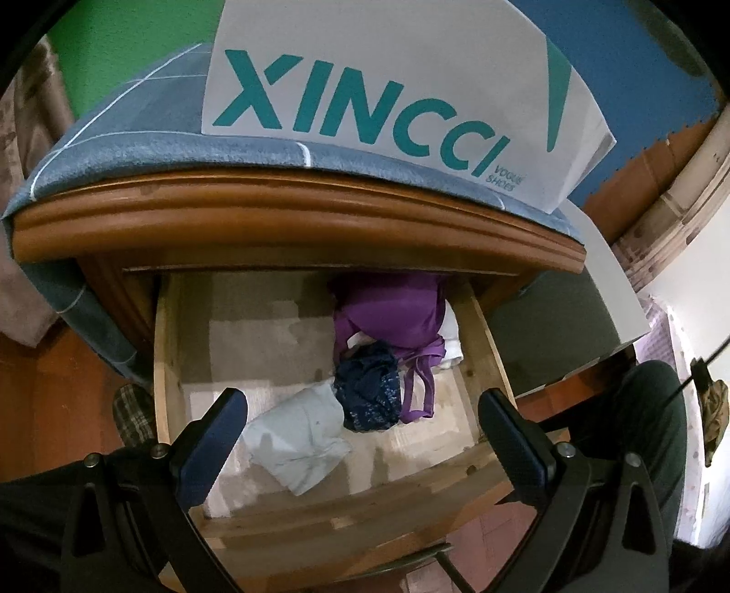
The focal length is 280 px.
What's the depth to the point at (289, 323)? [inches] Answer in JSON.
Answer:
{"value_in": 12.0}
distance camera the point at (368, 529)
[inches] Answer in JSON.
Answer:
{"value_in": 6.2}
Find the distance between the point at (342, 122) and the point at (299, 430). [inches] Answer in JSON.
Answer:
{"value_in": 9.6}
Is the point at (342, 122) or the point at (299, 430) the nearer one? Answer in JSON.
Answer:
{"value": "point at (342, 122)"}
